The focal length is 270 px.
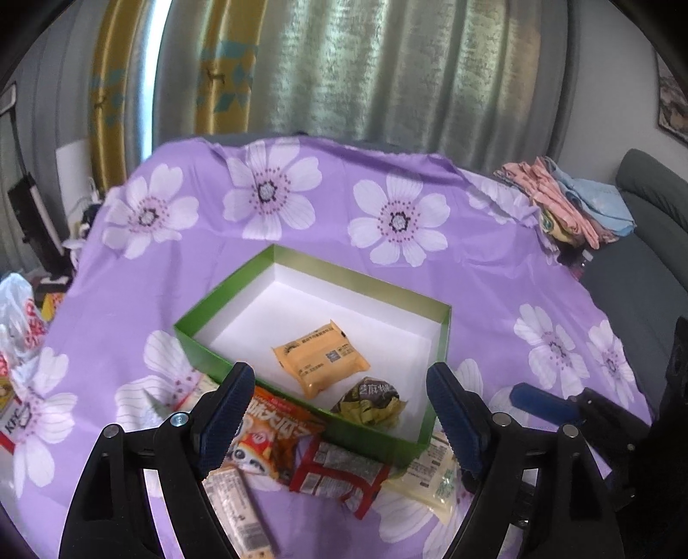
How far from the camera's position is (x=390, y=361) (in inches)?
12.99

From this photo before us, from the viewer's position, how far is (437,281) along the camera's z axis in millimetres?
476

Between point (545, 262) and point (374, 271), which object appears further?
point (545, 262)

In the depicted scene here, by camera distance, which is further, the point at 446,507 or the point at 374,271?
the point at 374,271

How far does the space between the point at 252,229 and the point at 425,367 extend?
441 mm

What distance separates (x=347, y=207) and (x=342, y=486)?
50.8 centimetres

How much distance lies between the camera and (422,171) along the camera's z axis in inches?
20.83

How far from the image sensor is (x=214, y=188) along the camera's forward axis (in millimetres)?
493

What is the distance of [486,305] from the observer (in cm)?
44.2

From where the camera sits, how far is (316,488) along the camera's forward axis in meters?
0.186

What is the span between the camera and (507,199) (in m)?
0.548

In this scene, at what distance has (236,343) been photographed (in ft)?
1.032

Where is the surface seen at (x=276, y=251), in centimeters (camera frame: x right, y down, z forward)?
(-9.7, -6.3, 38.3)

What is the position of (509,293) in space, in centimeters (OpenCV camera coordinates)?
(36.6, -0.1, 49.5)

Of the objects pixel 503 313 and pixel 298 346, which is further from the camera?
pixel 503 313

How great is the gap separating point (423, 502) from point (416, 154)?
23.49 inches
